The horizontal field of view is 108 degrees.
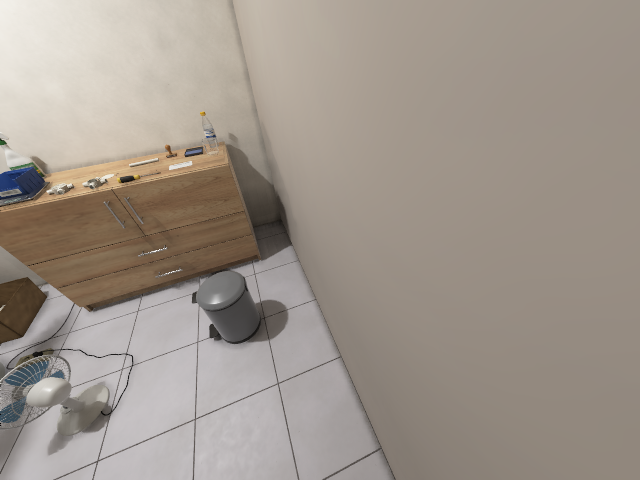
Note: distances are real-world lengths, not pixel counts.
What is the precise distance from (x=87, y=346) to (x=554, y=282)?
211.1 cm

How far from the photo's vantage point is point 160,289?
172.3cm

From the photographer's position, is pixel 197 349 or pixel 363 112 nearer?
pixel 363 112

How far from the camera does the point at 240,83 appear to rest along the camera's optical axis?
1543 millimetres

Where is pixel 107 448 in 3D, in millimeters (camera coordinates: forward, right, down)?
(1038, -943, 926)

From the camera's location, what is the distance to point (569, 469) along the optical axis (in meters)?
0.22

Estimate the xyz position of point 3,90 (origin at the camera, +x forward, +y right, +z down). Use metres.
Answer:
(1.213, -1.642, -0.776)

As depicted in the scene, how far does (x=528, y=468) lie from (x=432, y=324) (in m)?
0.18

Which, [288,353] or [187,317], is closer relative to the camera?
[288,353]

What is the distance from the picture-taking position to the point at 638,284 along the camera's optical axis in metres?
0.15

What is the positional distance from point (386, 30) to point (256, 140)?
1.68 m

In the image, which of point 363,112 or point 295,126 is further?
point 295,126

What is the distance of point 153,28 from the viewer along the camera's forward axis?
4.162 feet

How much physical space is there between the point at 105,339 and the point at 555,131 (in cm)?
208.5

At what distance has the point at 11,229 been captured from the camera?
3.834ft

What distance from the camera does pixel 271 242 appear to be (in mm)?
2037

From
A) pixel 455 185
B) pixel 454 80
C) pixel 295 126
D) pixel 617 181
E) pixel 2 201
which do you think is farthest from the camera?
pixel 2 201

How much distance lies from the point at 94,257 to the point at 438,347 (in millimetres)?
1839

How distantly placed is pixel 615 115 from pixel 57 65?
2.07m

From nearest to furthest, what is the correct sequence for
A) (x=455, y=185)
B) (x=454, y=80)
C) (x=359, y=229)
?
1. (x=454, y=80)
2. (x=455, y=185)
3. (x=359, y=229)

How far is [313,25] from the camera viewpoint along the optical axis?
1.524 feet

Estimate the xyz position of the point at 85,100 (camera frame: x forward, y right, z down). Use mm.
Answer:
(1339, -1342, -799)

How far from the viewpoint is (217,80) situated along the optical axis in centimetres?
149.3
